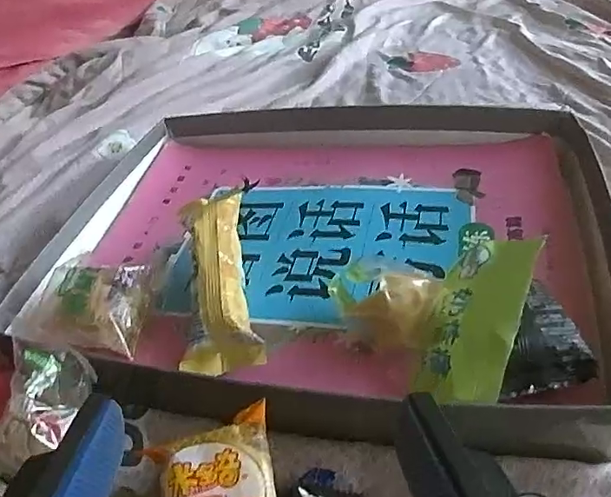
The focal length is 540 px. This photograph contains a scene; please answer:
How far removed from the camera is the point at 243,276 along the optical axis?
257 mm

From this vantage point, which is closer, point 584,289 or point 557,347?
point 557,347

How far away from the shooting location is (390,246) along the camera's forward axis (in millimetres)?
282

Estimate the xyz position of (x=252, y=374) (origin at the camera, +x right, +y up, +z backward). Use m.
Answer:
(-0.023, -0.055, -0.229)

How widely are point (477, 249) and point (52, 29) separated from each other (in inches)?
30.71

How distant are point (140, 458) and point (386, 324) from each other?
4.61 inches

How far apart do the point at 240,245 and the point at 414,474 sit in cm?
19.1

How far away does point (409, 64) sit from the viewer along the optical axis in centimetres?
49.5

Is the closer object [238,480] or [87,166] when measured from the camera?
[238,480]

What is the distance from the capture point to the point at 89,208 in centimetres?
32.1

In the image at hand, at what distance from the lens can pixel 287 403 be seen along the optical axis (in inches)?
7.58

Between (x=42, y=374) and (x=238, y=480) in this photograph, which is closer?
(x=238, y=480)

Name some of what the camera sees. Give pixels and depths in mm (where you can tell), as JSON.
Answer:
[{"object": "green-edged packet", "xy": [452, 318], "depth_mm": 200}, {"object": "clear bag", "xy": [96, 304]}, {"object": "long yellow packet", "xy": [220, 278], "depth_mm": 239}]

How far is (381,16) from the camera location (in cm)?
61.5

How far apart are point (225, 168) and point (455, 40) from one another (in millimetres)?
339

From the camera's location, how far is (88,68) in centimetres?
58.2

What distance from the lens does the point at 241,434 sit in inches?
6.62

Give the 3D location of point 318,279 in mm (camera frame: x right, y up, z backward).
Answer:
(7, -16, -270)
